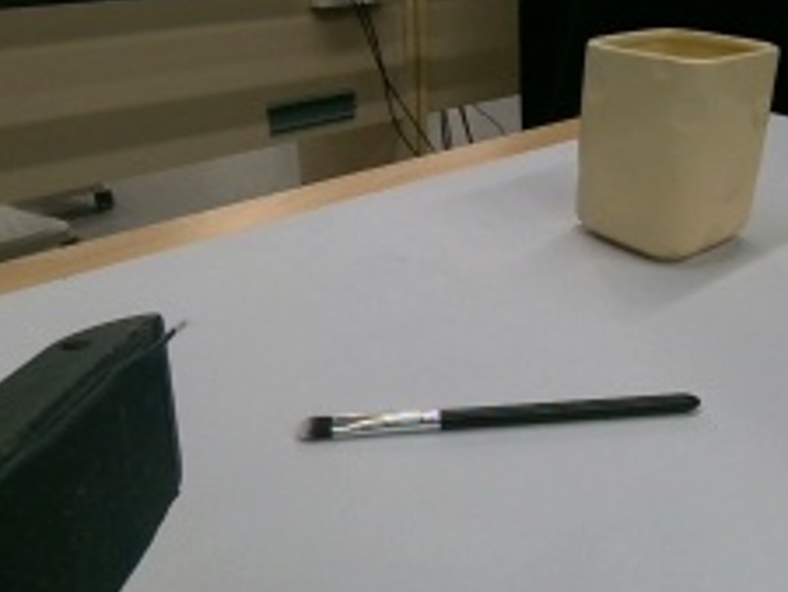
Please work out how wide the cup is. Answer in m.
approx. 0.098 m

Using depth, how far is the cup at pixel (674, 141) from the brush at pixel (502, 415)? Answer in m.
approx. 0.176 m

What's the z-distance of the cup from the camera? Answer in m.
approx. 0.379 m

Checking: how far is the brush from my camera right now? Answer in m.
approx. 0.291 m

